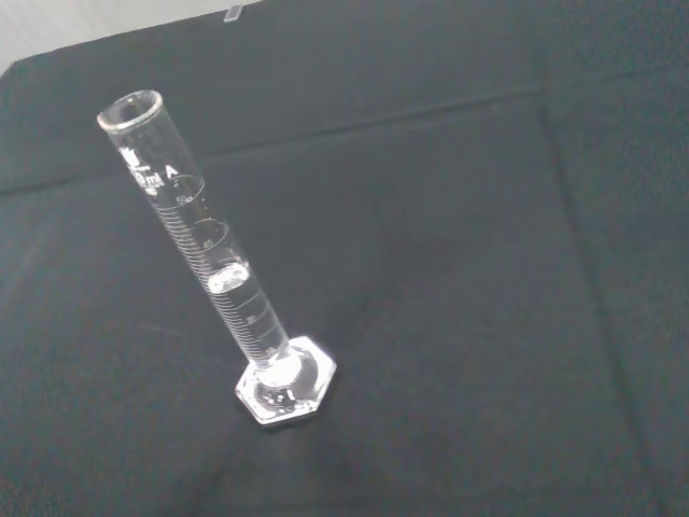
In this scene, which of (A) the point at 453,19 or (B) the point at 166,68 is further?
(B) the point at 166,68

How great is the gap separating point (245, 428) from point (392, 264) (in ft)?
0.48

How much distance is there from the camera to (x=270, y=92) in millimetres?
674

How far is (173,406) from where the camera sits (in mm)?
413

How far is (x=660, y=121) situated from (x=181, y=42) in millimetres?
577

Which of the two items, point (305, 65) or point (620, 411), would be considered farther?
point (305, 65)

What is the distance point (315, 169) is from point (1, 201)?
0.33 meters

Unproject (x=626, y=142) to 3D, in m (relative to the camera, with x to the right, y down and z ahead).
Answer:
(0.200, -0.084, 0.476)

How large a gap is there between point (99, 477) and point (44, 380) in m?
0.10

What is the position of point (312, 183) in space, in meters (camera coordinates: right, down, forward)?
(-0.029, -0.063, 0.543)

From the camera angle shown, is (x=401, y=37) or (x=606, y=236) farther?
(x=401, y=37)

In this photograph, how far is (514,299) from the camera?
1.317 ft

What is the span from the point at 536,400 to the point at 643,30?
38.7cm

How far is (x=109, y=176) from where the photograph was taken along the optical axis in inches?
25.10

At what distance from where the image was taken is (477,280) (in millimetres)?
419

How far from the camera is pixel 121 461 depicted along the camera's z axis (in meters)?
0.39

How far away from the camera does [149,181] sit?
281mm

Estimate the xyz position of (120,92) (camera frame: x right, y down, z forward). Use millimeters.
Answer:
(-263, -194, 767)

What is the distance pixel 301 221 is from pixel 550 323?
211 mm

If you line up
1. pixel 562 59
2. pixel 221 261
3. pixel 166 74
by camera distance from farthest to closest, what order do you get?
pixel 166 74
pixel 562 59
pixel 221 261

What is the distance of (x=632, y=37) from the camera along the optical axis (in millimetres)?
571

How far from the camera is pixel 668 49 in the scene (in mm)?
546

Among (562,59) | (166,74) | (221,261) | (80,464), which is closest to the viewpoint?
(221,261)
